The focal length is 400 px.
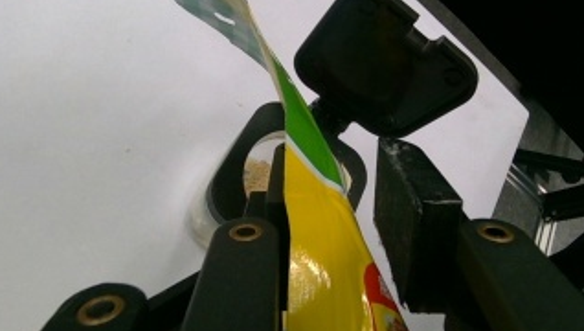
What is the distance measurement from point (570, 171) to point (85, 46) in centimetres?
145.5

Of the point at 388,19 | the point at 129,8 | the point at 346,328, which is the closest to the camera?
the point at 346,328

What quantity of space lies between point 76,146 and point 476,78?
0.743 feet

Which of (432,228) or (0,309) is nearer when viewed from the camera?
(432,228)

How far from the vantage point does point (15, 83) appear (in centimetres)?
24.3

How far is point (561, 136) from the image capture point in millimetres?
1410

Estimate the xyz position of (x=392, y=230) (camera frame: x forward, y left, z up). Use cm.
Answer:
(9.4, -2.4, -1.5)

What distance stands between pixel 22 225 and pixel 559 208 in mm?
1593

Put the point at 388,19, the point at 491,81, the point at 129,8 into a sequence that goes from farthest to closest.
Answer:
the point at 491,81 > the point at 129,8 > the point at 388,19

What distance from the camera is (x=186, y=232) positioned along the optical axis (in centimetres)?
25.6

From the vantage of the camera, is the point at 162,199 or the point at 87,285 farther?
the point at 162,199

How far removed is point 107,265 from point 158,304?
0.19 meters

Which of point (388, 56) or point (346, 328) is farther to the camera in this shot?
point (388, 56)

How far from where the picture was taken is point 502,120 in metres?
0.41

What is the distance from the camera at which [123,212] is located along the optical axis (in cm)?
24.6

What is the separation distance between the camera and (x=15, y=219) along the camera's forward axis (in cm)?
22.3

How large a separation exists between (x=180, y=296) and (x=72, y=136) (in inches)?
8.35

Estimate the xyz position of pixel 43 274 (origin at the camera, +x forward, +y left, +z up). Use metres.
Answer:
(0.220, 0.136, -0.060)

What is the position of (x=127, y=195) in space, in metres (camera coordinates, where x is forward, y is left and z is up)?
(0.249, 0.102, -0.019)

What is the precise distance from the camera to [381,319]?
0.244 ft

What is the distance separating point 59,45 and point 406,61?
0.724 feet

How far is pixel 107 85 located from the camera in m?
0.26

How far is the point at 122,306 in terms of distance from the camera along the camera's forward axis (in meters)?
0.06
